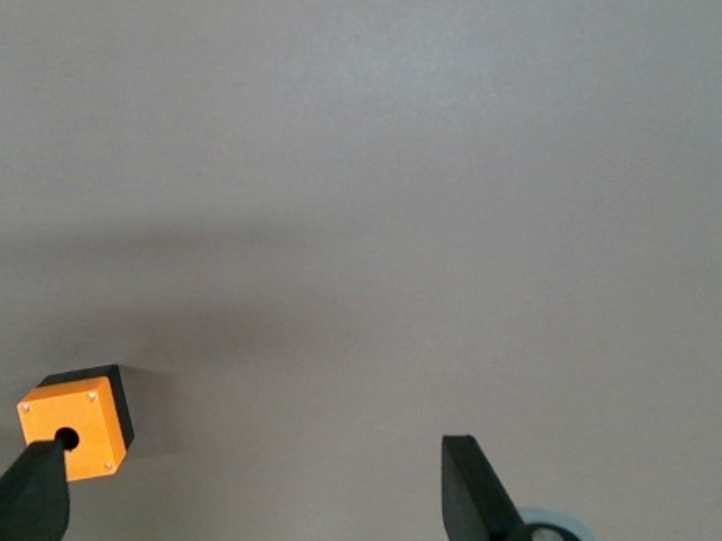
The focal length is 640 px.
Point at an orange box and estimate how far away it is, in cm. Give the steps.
Pixel: (83, 402)
Edge pixels: (24, 436), (129, 415)
Size in pixels = √((129 − 24)² + (436 − 415)²) = 107 px
True size ≈ 8.9 cm
Distance from the camera = focal length × true size ÷ size in pixels = 640 × 8.9 ÷ 107 = 53.2 cm
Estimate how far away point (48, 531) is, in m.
0.14
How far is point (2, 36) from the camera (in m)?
0.56
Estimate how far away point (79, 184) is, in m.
0.57
